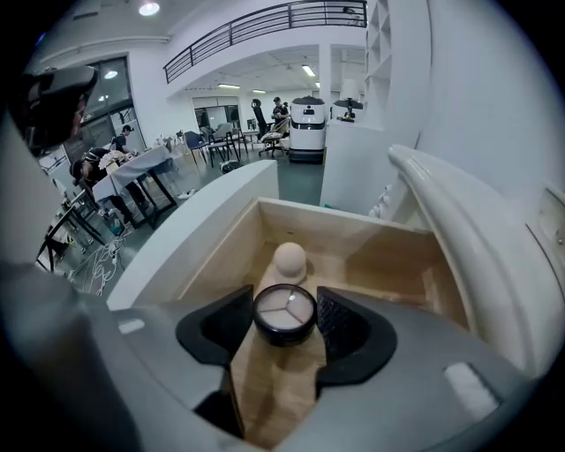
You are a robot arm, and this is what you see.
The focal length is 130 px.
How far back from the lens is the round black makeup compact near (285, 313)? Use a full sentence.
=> The estimated depth of the round black makeup compact near (285, 313) from the camera is 0.083 m.
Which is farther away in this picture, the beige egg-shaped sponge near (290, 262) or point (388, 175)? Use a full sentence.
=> Of the beige egg-shaped sponge near (290, 262) and point (388, 175), the camera is farther from point (388, 175).
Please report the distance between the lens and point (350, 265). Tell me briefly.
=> The distance from the camera to point (350, 265) is 0.170 m.
